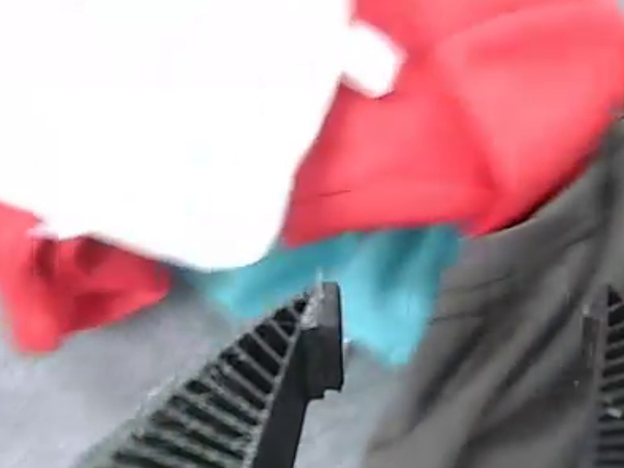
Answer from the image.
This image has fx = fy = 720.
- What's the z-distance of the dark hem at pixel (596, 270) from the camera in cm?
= 20.5
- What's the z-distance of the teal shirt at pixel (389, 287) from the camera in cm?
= 20.8
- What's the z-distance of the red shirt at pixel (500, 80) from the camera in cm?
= 17.2
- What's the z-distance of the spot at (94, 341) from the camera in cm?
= 22.9
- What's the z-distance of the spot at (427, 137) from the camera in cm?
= 17.8
